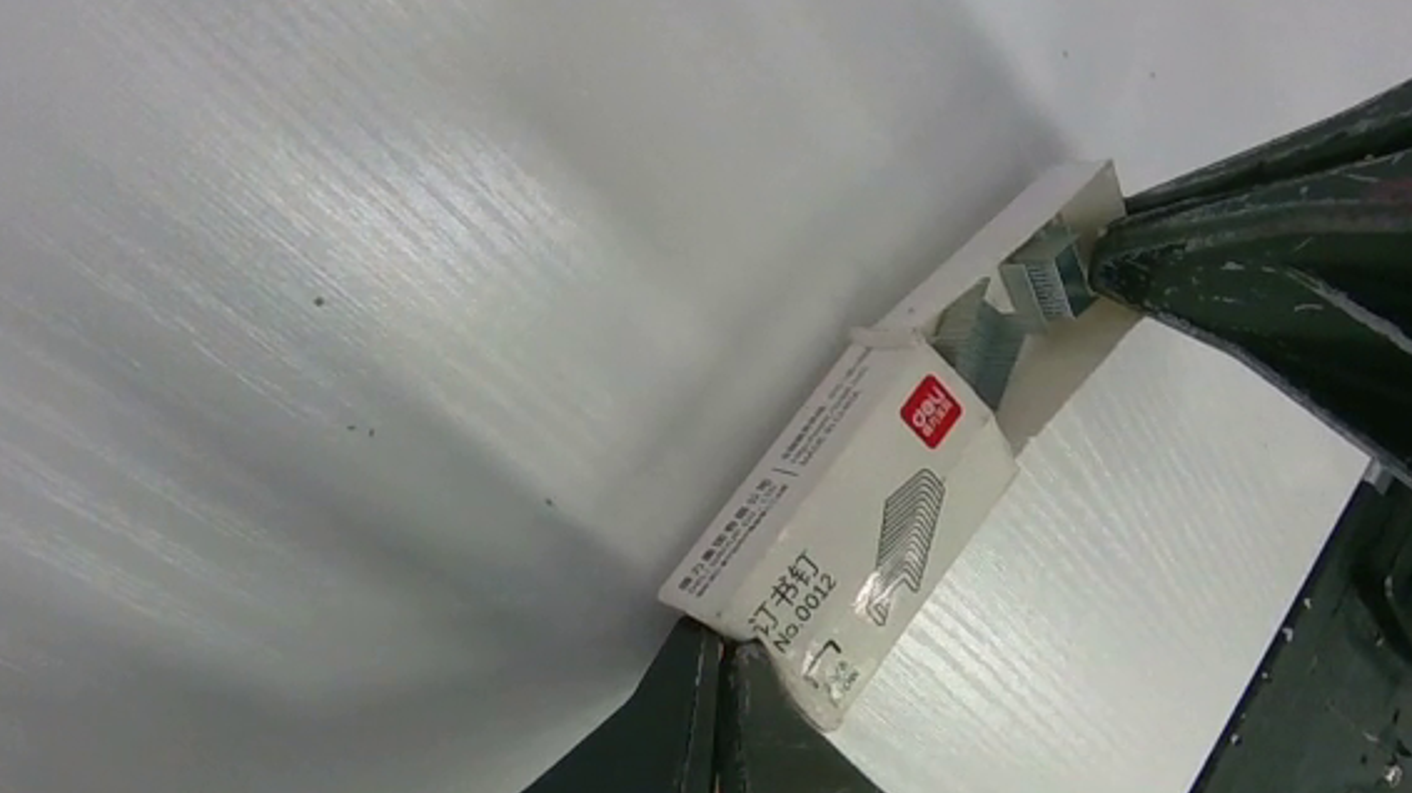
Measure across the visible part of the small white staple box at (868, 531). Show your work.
Real size ≈ 3.3 cm
Opposite edges: (767, 454), (936, 583)
Size in the image = √((936 − 767)² + (583 − 454)²) = 213 px
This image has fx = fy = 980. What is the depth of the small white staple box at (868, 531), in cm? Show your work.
Depth = focal length × real size ÷ size in the image = 980 × 3.3 ÷ 213 = 15.2 cm
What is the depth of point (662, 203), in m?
0.134
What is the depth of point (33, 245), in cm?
9.7
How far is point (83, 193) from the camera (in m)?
0.098
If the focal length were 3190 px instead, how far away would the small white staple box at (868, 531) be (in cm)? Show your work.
Depth = focal length × real size ÷ size in the image = 3190 × 3.3 ÷ 213 = 49.4 cm
